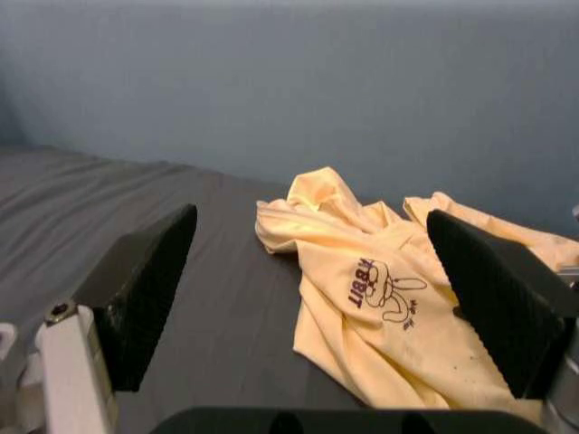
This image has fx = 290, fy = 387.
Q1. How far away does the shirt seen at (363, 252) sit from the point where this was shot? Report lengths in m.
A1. 0.370 metres

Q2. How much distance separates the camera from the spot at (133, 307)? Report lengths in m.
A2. 0.080 metres

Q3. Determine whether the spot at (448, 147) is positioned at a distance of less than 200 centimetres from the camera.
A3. Yes

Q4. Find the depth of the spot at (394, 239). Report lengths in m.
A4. 0.418 metres

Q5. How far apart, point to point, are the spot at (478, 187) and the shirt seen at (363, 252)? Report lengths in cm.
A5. 50.0 centimetres

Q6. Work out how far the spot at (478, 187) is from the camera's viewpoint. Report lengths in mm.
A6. 701 millimetres

